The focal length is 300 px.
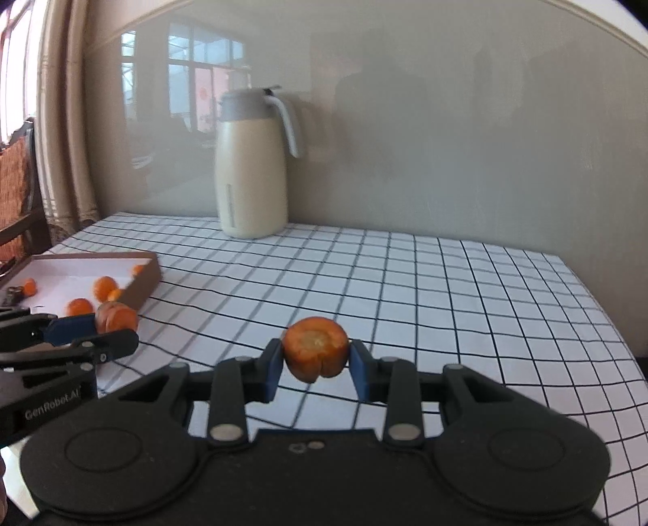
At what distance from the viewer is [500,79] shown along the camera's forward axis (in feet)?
1.237

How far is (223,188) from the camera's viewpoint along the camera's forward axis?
0.502 meters

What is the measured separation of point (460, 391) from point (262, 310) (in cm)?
30.5

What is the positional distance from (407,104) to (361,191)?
7.54 inches

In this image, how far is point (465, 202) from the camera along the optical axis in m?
0.509

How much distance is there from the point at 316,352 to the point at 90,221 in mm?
931

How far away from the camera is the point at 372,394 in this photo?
3.69 inches

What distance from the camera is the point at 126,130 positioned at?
623 mm

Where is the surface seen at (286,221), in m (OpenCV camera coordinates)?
(-0.059, -0.105, 0.575)

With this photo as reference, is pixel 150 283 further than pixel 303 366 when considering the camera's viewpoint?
Yes

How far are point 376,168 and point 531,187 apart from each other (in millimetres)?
310

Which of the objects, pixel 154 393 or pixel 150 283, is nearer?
pixel 154 393

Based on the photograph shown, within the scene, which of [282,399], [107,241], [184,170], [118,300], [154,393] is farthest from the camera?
[184,170]

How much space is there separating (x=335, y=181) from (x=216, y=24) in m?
0.447

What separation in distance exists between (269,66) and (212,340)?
1.661ft

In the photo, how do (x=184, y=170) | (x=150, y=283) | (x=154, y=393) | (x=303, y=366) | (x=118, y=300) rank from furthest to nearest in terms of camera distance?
(x=184, y=170)
(x=150, y=283)
(x=118, y=300)
(x=303, y=366)
(x=154, y=393)

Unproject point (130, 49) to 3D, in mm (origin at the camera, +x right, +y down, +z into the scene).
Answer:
(-489, -595, 507)

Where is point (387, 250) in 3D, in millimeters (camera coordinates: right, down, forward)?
(118, -42, 494)

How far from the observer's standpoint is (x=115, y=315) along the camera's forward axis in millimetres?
171

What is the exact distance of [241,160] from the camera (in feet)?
1.549

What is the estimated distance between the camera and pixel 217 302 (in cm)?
37.0

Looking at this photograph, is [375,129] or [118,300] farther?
[375,129]

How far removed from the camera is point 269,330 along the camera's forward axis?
0.326 metres
